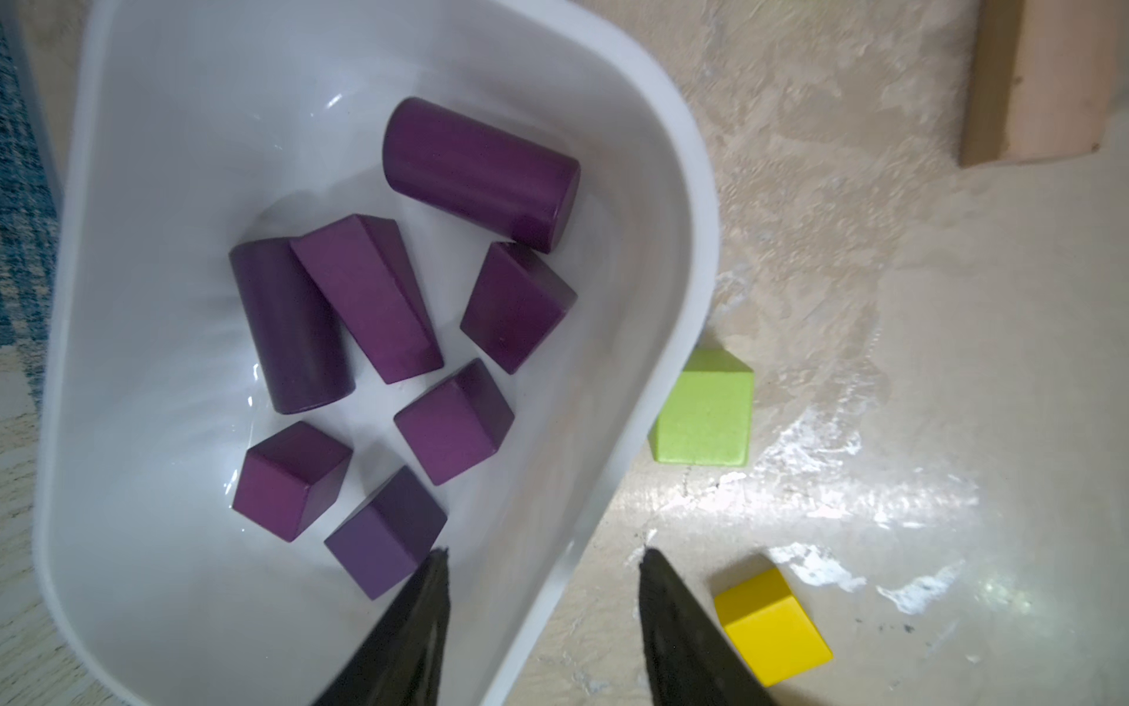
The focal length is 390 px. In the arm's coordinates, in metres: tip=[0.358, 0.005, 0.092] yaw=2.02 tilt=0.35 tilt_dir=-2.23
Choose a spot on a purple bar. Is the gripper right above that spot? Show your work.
Purple bar: pixel (456, 163)
Where the gripper would land: (550, 546)
Error right in the picture ≈ -0.034 m
Error up in the picture ≈ 0.097 m
Picture right, in the arm's axes = (cos(yaw), sin(yaw)) = (cos(2.02), sin(2.02)) = (-0.434, 0.901)
Picture up, in the arm's axes = (-sin(yaw), cos(yaw)) = (-0.901, -0.434)
Move = error right × picture right + error up × picture up = -0.034 × (-0.434, 0.901) + 0.097 × (-0.901, -0.434) = (-0.073, -0.073) m
New position = tip + move = (0.358, 0.005) + (-0.073, -0.073) = (0.285, -0.068) m
Length of the move = √((-0.073)² + (-0.073)²) = 0.103 m
Lined up (within 0.02 m)? 0.103 ≥ 0.02, so no
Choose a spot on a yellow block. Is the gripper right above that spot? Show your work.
Yellow block: pixel (774, 636)
Where the gripper would land: (550, 546)
Error right in the picture ≈ 0.077 m
Error up in the picture ≈ -0.063 m
Picture right, in the arm's axes = (cos(yaw), sin(yaw)) = (cos(2.02), sin(2.02)) = (-0.434, 0.901)
Picture up, in the arm's axes = (-sin(yaw), cos(yaw)) = (-0.901, -0.434)
Move = error right × picture right + error up × picture up = 0.077 × (-0.434, 0.901) + (-0.063) × (-0.901, -0.434) = (0.023, 0.097) m
New position = tip + move = (0.358, 0.005) + (0.023, 0.097) = (0.381, 0.102) m
Length of the move = √(0.023² + 0.097²) = 0.100 m
Lined up (within 0.02 m)? 0.100 ≥ 0.02, so no
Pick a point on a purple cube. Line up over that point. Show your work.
Purple cube: pixel (291, 476)
Where the gripper would land: (550, 546)
Error right in the picture ≈ -0.106 m
Error up in the picture ≈ -0.006 m (measured in the arm's xy plane; from this camera angle, the point appears above the landing spot)
Picture right, in the arm's axes = (cos(yaw), sin(yaw)) = (cos(2.02), sin(2.02)) = (-0.434, 0.901)
Picture up, in the arm's axes = (-sin(yaw), cos(yaw)) = (-0.901, -0.434)
Move = error right × picture right + error up × picture up = -0.106 × (-0.434, 0.901) + (-0.006) × (-0.901, -0.434) = (0.051, -0.093) m
New position = tip + move = (0.358, 0.005) + (0.051, -0.093) = (0.409, -0.088) m
Length of the move = √(0.051² + (-0.093)²) = 0.106 m
Already lined up (within 0.02 m)? 0.106 ≥ 0.02, so no
